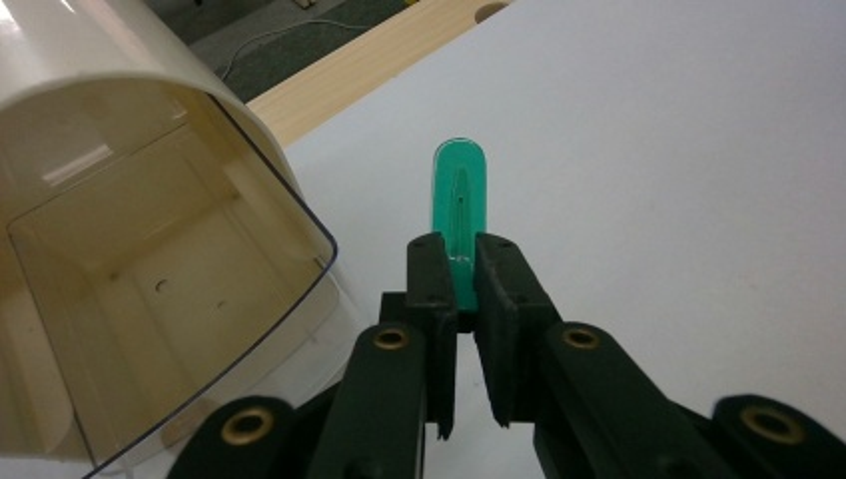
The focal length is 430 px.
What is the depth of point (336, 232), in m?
0.317
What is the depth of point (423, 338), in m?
0.073
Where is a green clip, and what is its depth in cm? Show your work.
Position in the image: (459, 182)
Endpoints: (433, 224), (485, 224)
Size in pixels = 485 - 433 = 52 px
Real size ≈ 1.6 cm
Distance from the camera = focal length * real size / size in pixels = 430 * 1.6 / 52 = 13.2 cm
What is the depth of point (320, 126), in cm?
37.1
